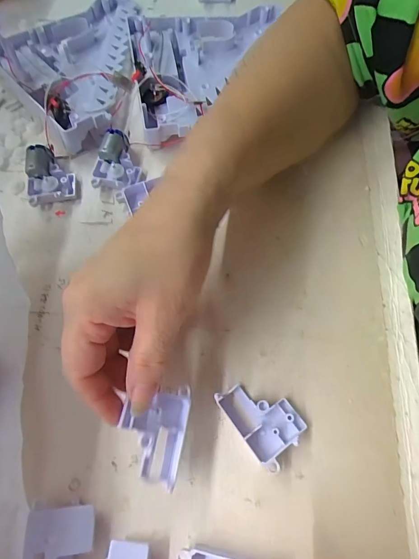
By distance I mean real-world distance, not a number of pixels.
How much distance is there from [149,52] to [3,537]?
1.210ft

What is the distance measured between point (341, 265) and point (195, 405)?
0.14 metres

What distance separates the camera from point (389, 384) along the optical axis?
23.1cm

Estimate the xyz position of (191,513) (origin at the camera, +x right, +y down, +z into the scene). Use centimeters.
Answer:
(-1.1, 13.6, 20.5)

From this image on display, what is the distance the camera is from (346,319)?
245mm

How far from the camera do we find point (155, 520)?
20.5 centimetres

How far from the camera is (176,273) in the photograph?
0.17 m

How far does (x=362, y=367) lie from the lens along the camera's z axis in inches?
9.17

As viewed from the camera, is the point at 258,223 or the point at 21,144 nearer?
the point at 258,223

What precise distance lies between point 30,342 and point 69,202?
114 millimetres

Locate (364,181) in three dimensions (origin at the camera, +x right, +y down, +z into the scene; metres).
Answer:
(0.125, -0.079, 0.284)

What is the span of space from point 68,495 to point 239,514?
101 mm

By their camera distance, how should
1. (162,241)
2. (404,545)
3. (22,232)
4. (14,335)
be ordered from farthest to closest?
(22,232), (14,335), (404,545), (162,241)

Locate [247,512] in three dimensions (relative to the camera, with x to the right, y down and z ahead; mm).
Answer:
(22, 134, 204)

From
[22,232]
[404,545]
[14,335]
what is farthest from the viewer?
[22,232]

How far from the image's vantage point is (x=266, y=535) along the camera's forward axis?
19.9 centimetres

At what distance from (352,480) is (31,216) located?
292 millimetres

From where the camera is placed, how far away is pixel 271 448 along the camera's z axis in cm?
21.4

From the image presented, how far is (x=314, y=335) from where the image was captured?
0.24 meters

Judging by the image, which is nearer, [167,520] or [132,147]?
[167,520]

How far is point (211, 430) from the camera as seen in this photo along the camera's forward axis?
0.22m

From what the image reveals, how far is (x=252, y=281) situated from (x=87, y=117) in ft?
0.61

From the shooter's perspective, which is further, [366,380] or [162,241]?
[366,380]
